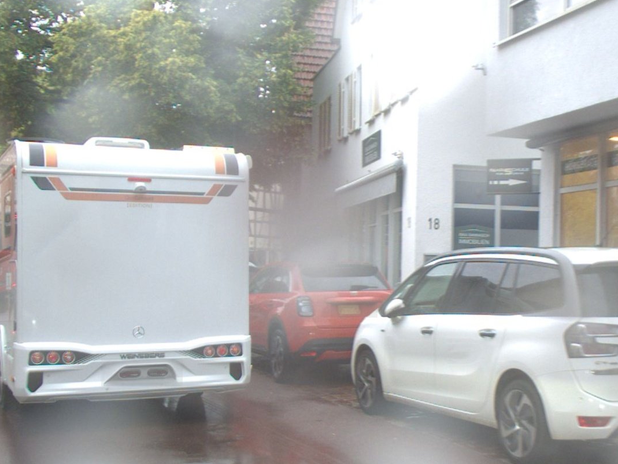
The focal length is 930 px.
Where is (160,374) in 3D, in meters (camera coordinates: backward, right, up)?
(-8.93, -1.38, -1.27)

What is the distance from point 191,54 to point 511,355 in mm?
16104

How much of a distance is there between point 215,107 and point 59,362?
12463mm

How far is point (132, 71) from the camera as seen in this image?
21.3 metres

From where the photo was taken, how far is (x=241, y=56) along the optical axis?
72.7 feet

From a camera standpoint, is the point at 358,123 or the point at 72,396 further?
the point at 358,123

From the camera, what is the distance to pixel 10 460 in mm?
8288

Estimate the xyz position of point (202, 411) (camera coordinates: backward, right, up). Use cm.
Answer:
(-910, -102, -165)

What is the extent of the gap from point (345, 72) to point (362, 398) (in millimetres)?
15789

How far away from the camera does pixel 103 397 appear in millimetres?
8686

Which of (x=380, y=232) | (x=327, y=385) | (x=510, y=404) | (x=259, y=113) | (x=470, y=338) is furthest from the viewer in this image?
(x=259, y=113)

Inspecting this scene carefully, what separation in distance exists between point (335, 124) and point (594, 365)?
64.1ft

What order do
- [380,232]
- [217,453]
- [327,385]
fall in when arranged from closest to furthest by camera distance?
[217,453] → [327,385] → [380,232]

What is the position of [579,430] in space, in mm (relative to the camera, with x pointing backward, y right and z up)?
(-6546, 1951, -1364)

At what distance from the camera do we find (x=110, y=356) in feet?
28.7

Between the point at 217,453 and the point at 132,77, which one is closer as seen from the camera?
the point at 217,453

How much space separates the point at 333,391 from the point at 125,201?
156 inches

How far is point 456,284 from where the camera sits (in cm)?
815

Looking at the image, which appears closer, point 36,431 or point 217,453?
point 36,431

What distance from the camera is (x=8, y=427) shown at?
8977mm

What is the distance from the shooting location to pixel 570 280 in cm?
675

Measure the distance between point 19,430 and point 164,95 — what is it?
13718 mm

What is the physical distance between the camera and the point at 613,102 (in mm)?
10663
